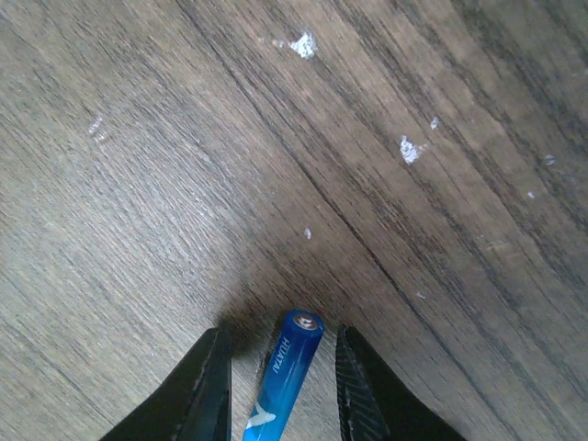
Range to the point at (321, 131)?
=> 8 cm
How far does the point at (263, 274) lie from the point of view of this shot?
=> 9 cm
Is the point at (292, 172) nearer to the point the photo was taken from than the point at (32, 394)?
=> Yes
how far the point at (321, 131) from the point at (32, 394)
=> 12 cm
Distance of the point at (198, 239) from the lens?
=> 9 cm
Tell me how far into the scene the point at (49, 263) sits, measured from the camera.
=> 10 cm
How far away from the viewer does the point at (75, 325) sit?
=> 10 cm
